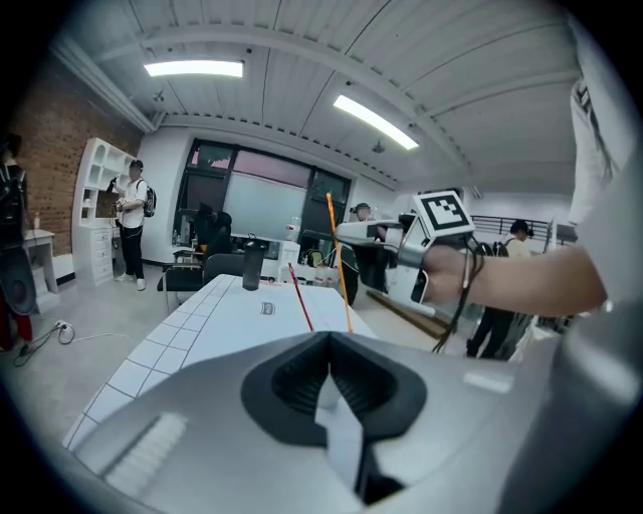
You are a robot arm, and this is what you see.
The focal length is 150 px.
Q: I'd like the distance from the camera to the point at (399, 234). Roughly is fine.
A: 19 cm
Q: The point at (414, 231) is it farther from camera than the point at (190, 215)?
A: Nope
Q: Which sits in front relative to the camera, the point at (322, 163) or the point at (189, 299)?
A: The point at (189, 299)
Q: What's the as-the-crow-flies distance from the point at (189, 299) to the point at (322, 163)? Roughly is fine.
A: 330 cm
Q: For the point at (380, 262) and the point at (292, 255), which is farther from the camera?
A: The point at (292, 255)
